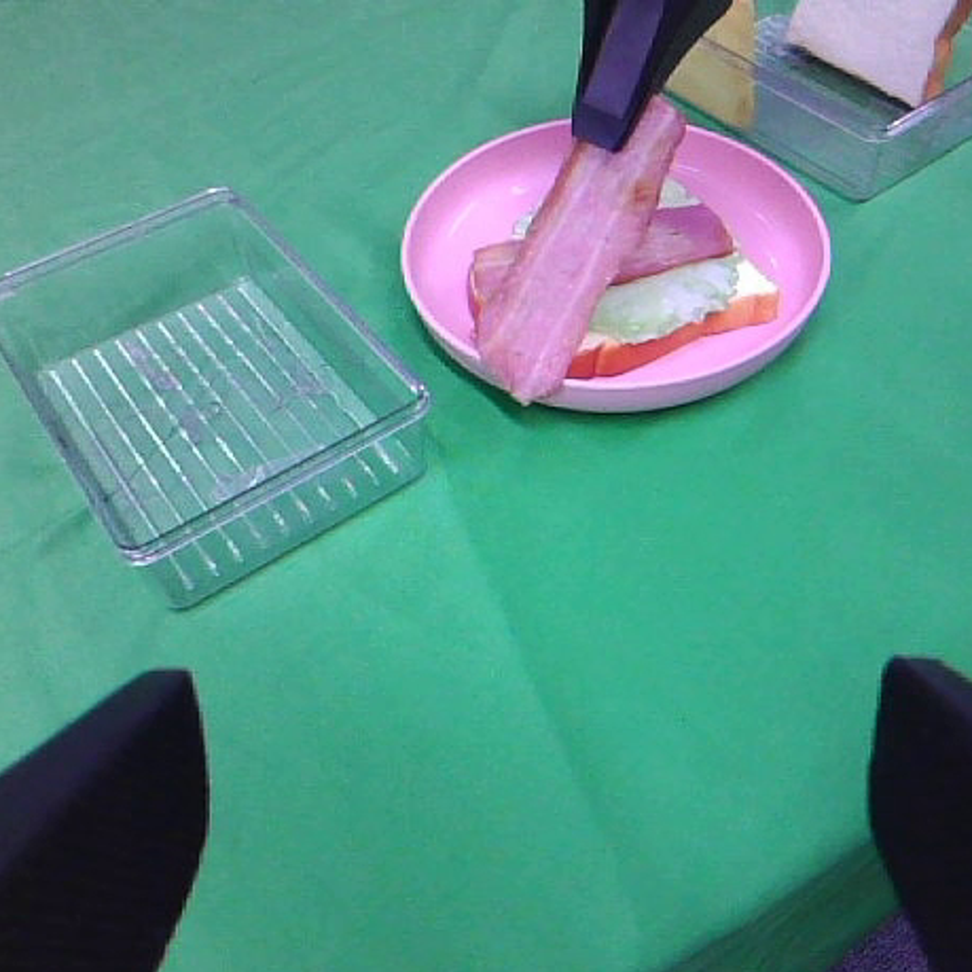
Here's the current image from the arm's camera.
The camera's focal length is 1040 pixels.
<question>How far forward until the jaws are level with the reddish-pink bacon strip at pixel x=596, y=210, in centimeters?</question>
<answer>33.3</answer>
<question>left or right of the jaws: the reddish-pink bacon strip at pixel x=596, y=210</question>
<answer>right</answer>
